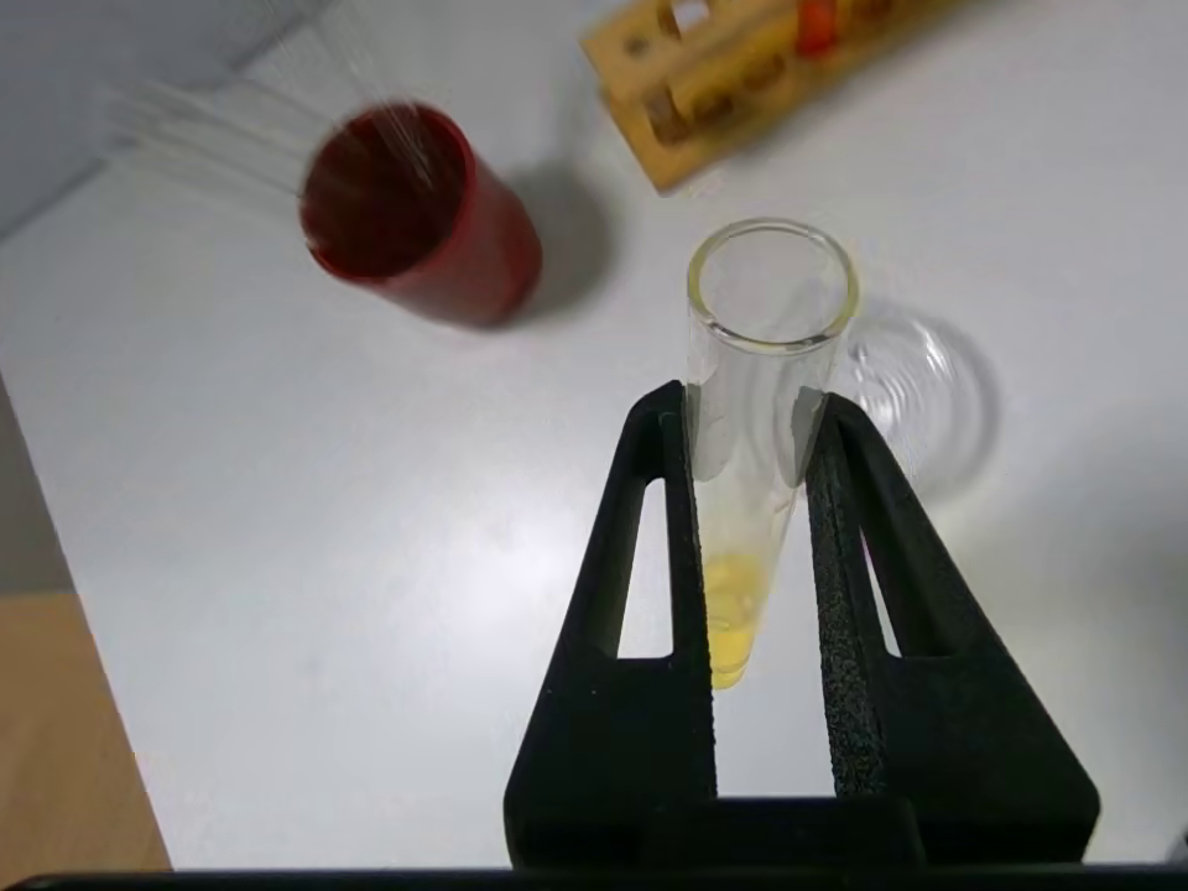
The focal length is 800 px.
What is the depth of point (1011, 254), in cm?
36.5
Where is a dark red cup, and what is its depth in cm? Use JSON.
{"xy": [417, 224], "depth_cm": 38.4}
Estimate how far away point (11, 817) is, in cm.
125.5
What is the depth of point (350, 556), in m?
0.415
